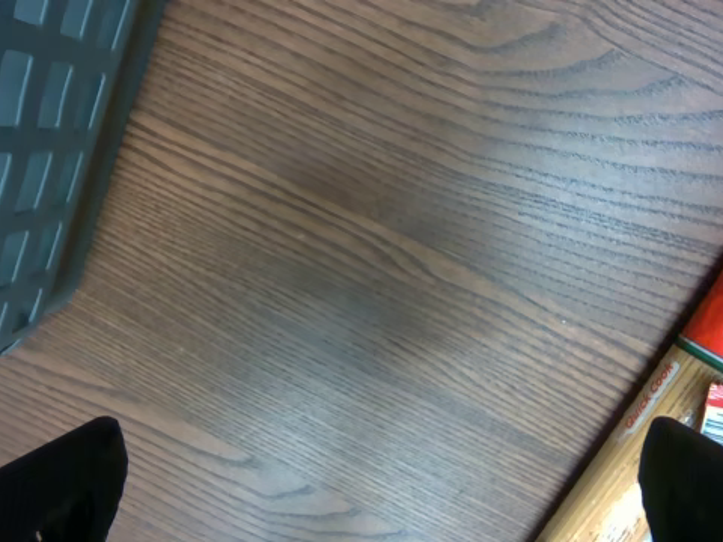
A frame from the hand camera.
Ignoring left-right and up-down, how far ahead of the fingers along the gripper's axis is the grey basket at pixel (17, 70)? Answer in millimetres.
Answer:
~109mm.
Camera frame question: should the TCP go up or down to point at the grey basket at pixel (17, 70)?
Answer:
Up.
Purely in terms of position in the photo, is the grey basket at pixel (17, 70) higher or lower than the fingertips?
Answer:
Higher.
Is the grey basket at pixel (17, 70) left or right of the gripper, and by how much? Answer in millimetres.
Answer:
Left 123mm.
